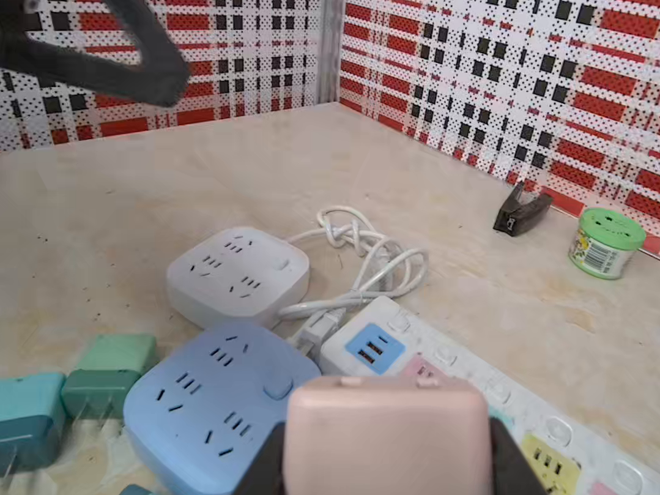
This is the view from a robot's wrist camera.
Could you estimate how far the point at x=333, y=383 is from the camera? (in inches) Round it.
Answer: 3 inches.
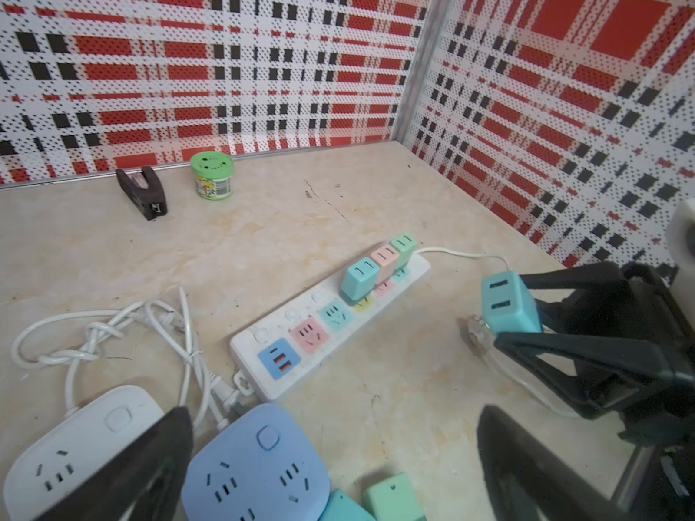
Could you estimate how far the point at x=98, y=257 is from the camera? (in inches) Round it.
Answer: 15 inches.
